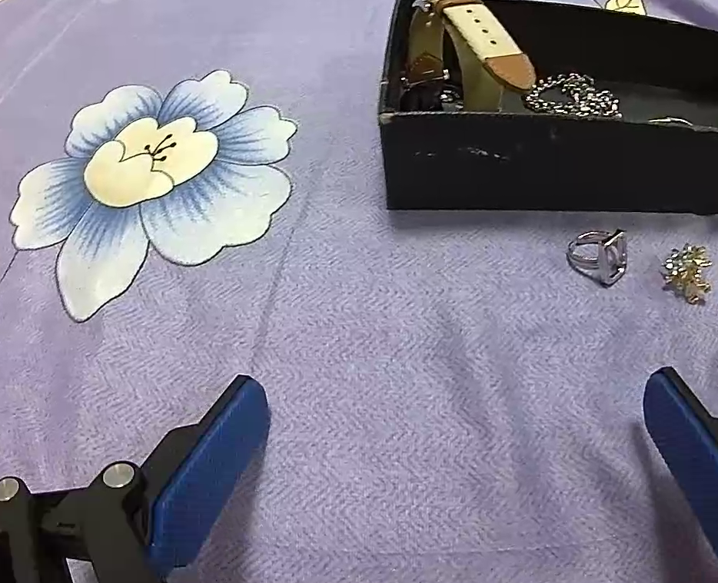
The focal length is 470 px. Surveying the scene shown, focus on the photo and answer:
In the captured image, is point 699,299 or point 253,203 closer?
point 699,299

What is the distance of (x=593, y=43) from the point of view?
18.2 cm

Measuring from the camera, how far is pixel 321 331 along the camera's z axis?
14.1 cm

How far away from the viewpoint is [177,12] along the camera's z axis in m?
0.262

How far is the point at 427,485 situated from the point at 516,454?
0.025 m

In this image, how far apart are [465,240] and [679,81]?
164mm

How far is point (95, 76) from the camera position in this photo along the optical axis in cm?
22.8

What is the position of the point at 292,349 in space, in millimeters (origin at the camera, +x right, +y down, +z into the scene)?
(-20, 17, 138)

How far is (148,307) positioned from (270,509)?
0.251 ft

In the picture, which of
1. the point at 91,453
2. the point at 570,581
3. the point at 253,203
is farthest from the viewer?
the point at 253,203

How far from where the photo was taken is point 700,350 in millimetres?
122

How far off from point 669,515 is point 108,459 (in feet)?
0.514

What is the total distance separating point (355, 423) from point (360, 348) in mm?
23

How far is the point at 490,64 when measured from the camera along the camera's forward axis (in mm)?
128

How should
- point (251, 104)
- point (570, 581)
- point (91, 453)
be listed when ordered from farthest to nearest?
point (251, 104)
point (91, 453)
point (570, 581)

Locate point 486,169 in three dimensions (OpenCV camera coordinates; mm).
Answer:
(41, -40, 147)

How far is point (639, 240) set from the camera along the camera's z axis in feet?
0.488

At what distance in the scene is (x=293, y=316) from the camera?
144 millimetres

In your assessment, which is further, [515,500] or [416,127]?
[416,127]

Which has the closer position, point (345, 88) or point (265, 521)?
point (265, 521)

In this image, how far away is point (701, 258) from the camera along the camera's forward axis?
0.132 metres

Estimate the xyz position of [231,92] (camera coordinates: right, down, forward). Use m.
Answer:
(-0.066, -0.094, 0.211)

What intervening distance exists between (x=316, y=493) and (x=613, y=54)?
227mm
